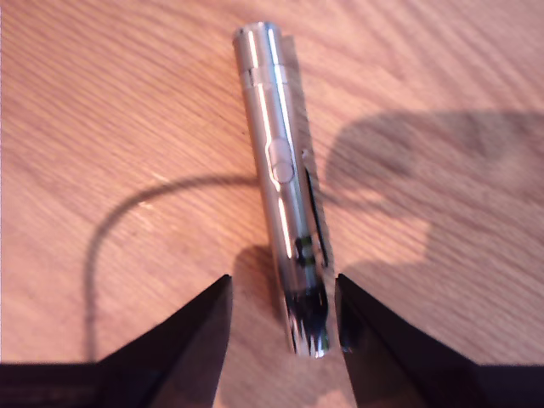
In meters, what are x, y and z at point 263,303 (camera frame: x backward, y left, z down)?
(-0.147, 0.005, 0.038)

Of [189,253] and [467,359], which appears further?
[189,253]

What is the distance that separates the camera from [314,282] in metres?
0.132

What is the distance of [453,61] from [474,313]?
93 millimetres

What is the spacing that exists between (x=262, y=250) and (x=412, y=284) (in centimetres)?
5.8

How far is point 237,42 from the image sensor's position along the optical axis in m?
0.131

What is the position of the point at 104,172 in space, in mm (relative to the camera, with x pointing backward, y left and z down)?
(-146, 65, -12)

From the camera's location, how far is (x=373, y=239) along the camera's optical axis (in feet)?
0.476

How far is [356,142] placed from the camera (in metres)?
0.143

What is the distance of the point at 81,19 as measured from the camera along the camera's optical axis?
0.472 feet

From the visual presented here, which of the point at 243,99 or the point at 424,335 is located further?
the point at 243,99

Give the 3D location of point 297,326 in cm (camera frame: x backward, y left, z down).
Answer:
(-13.2, -0.7, 4.2)

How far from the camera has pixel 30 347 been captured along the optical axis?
0.150 meters

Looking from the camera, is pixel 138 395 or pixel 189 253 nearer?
pixel 138 395

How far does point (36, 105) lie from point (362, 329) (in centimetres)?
14.0

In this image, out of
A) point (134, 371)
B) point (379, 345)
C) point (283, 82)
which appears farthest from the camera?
point (283, 82)

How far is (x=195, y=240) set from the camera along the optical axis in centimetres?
14.6

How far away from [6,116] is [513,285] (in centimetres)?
20.0

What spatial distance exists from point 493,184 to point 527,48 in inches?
1.99

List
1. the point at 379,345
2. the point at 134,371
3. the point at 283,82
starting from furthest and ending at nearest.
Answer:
1. the point at 283,82
2. the point at 379,345
3. the point at 134,371

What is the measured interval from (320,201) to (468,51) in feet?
0.249

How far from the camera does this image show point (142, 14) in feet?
0.470

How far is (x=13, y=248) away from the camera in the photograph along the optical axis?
5.84 inches
